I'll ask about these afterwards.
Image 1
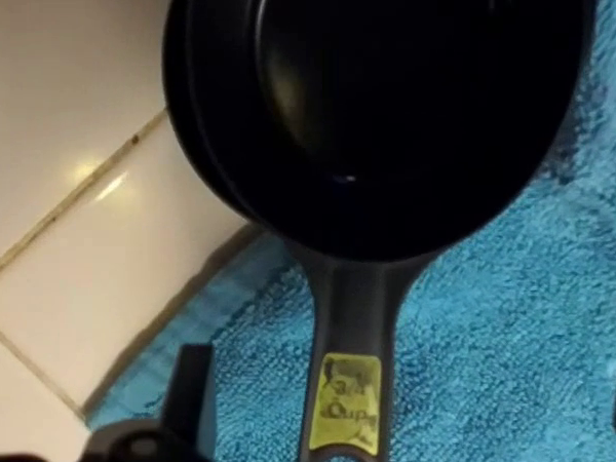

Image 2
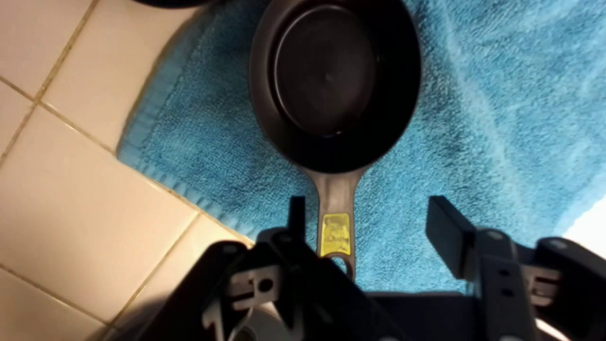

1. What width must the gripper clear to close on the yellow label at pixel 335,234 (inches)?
0.6 in.
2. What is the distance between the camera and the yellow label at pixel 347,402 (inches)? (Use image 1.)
7.7 in.
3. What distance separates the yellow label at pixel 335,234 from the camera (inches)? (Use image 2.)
7.0 in.
